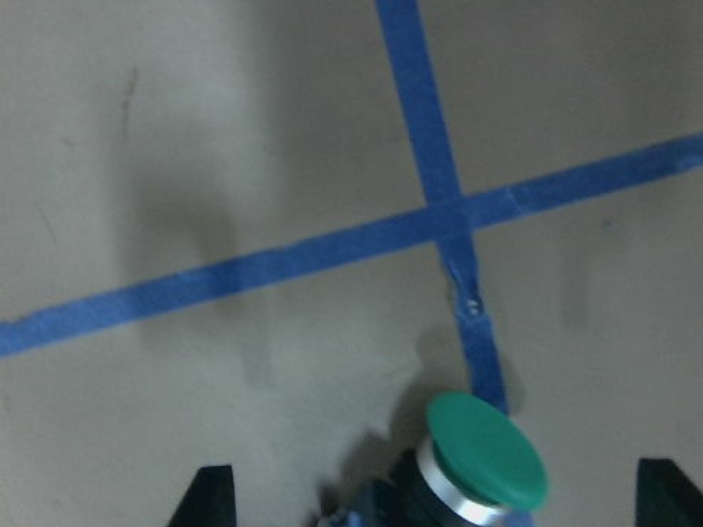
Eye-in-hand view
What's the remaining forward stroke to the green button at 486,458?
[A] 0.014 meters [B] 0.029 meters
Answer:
A
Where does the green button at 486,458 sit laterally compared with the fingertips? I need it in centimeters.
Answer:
Right by 1.6 centimeters.
